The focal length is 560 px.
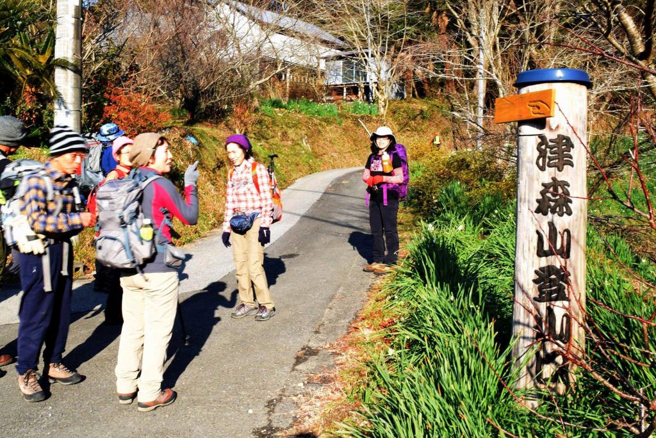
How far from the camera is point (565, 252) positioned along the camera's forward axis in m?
3.21

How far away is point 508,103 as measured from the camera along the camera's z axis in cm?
332

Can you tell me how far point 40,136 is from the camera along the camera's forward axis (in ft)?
31.7

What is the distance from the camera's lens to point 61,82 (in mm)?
7562

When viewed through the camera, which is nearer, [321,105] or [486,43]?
[486,43]

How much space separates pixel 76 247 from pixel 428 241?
5.05 meters

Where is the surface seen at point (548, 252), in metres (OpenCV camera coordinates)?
(1.26, 0.19, 3.23)

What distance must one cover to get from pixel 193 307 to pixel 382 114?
2528cm

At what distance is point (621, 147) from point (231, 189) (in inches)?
342

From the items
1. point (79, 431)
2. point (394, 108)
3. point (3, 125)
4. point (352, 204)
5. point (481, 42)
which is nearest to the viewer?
point (79, 431)

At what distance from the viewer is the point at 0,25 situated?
855 cm

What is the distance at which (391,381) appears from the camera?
3656mm

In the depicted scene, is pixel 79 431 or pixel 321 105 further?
pixel 321 105

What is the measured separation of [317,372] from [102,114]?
8435mm

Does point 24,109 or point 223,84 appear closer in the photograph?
point 24,109

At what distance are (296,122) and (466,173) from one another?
13.9 meters

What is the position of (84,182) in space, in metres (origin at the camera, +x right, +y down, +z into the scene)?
(-2.94, -0.44, 6.80)

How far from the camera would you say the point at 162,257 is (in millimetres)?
3830

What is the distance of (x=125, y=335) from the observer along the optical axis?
13.0 ft

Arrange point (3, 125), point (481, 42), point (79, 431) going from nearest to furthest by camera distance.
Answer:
point (79, 431) < point (3, 125) < point (481, 42)

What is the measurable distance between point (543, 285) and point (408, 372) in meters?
1.11

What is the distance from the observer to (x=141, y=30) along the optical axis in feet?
51.7

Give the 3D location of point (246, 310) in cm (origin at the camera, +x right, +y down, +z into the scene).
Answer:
(-84, 94, 578)
